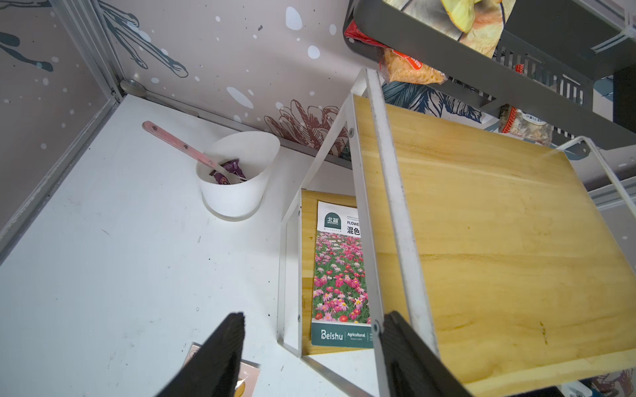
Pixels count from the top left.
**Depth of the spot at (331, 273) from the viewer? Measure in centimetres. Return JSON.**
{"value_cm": 29.7}

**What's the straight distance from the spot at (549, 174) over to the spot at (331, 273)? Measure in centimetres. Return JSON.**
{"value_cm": 26.8}

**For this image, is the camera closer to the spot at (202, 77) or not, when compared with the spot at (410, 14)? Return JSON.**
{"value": false}

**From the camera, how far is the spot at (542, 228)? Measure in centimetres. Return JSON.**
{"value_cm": 20.5}

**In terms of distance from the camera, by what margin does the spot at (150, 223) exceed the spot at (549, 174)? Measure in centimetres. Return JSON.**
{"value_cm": 15.8}

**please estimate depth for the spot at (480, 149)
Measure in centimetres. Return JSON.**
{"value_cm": 22.2}

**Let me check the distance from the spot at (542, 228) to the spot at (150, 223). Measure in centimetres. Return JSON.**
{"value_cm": 54.2}

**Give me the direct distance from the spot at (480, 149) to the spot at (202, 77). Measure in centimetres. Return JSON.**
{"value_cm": 52.6}

